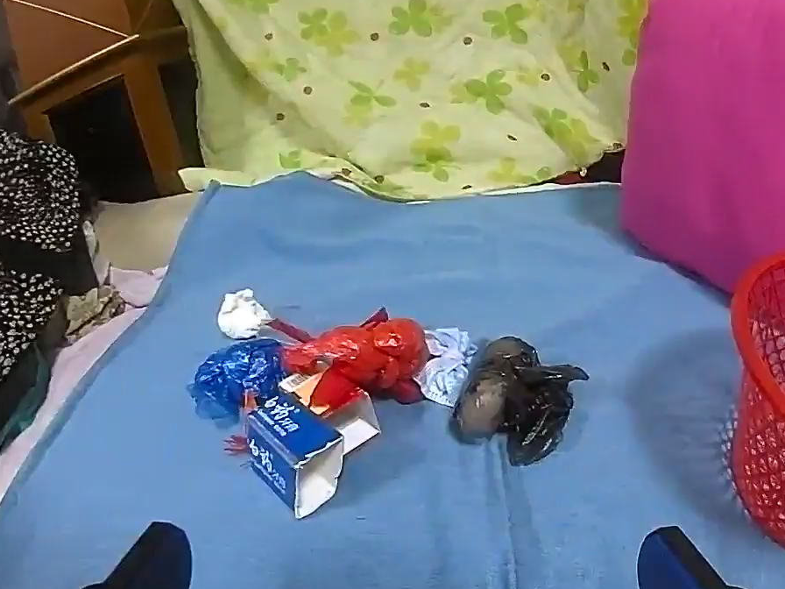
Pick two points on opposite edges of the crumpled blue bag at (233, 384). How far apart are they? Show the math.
Actual size: about 10.8 cm
Opposite edges: (200, 417), (278, 341)
Size in pixels = sqrt((278 - 200)^2 + (417 - 341)^2) = 109 px
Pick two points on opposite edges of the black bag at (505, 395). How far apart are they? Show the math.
Actual size: about 8.7 cm
Opposite edges: (467, 377), (565, 425)
Size in pixels = sqrt((565 - 467)^2 + (425 - 377)^2) = 109 px
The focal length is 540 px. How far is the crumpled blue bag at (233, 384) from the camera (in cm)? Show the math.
Depth = focal length * actual size / size in pixels = 540 * 10.8 / 109 = 53.5 cm
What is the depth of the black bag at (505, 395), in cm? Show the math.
Depth = focal length * actual size / size in pixels = 540 * 8.7 / 109 = 43.1 cm
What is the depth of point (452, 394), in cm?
46.4
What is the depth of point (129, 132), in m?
1.02
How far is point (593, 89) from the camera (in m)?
0.91
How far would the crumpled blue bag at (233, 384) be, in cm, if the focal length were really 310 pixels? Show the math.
Depth = focal length * actual size / size in pixels = 310 * 10.8 / 109 = 30.7 cm
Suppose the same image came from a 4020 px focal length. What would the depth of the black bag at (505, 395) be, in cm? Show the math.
Depth = focal length * actual size / size in pixels = 4020 * 8.7 / 109 = 320.9 cm
